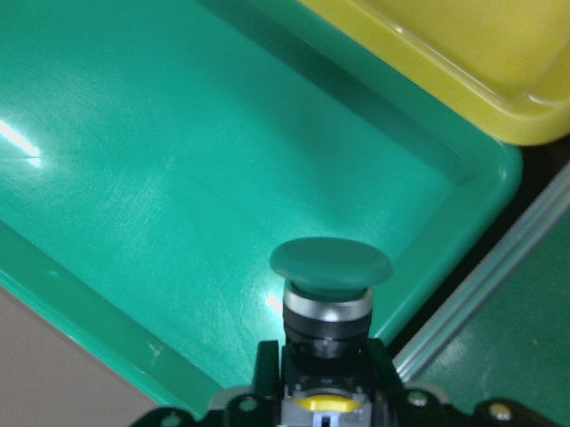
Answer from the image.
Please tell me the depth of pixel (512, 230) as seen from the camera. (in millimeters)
Approximately 196 millimeters
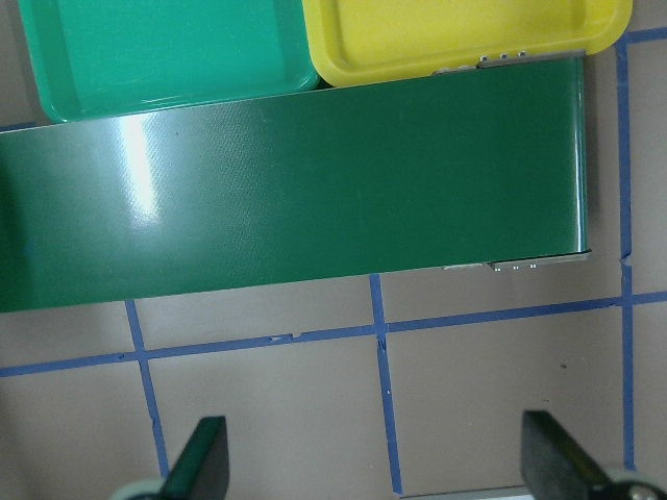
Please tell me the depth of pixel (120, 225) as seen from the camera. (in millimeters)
Approximately 398 millimeters
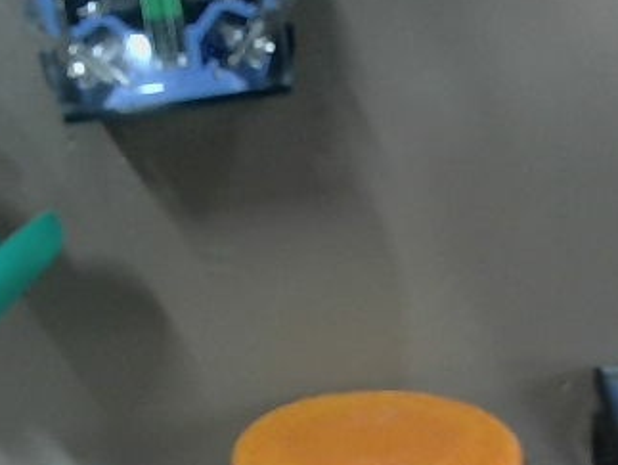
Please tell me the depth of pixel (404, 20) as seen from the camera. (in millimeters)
Approximately 153 millimeters
